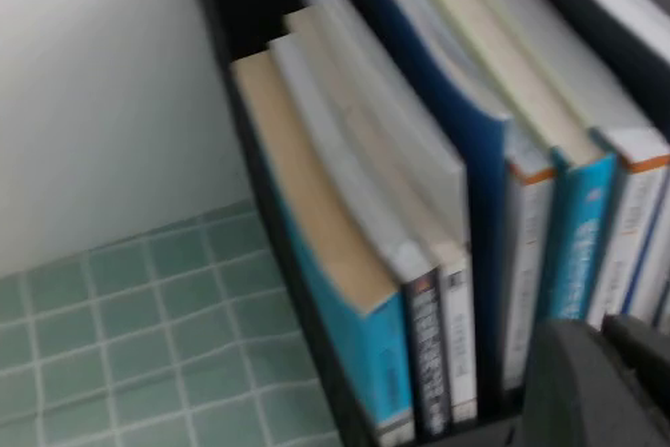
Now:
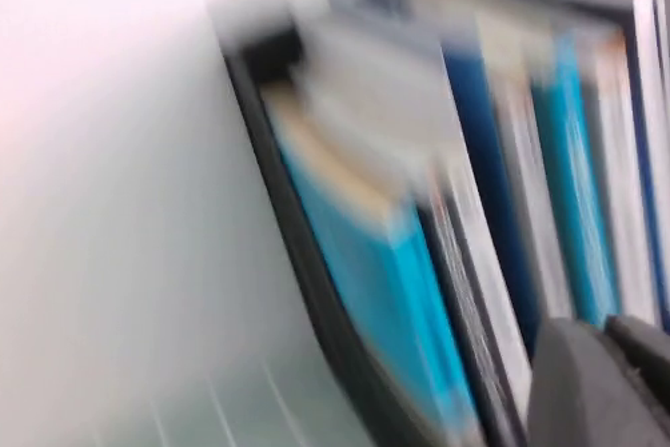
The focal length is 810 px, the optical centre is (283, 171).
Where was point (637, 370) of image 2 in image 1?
on the gripper
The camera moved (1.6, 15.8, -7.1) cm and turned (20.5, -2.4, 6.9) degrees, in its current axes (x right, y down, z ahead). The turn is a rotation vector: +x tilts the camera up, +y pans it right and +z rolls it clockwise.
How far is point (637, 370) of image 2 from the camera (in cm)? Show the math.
In image 1: it moves with the camera, so can't triangulate
Depth by eye ≈ 9.6 cm
